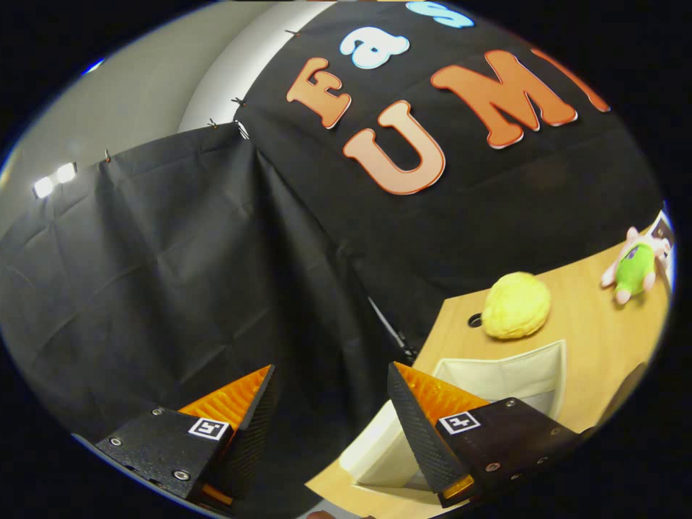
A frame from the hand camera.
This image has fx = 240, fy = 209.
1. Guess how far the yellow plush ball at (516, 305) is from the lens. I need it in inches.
14.6 in
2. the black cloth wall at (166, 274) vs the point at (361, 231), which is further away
The point at (361, 231)
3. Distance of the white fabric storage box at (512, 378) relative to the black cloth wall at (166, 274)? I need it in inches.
33.8 in
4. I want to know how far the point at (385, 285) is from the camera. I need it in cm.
91.0 cm
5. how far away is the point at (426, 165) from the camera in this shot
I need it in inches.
24.6 in
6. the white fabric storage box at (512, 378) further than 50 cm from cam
No
